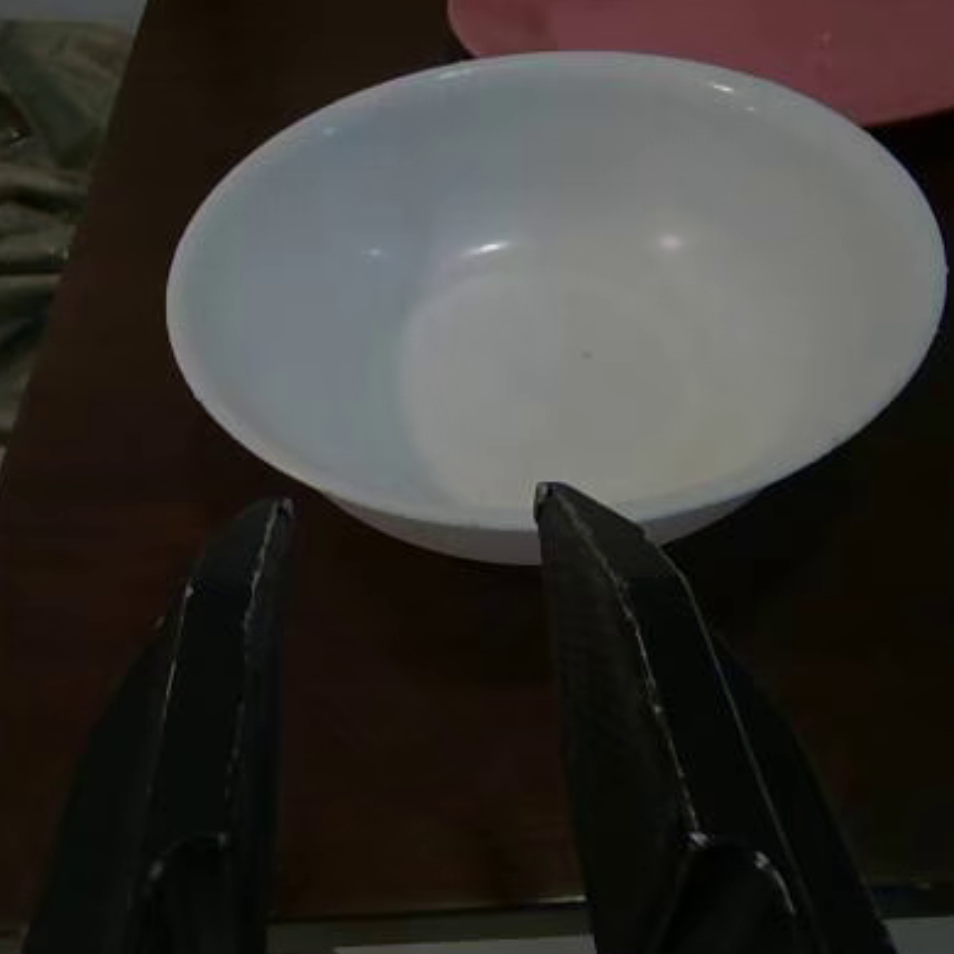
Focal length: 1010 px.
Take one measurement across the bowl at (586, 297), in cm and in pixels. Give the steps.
Real span ≈ 15.1 cm
Opposite edges: (179, 364), (939, 240)
Span in the image = √((939 - 179)² + (364 - 240)²) = 770 px
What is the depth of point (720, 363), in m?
0.23
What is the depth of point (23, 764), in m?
0.21
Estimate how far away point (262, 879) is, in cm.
7.7
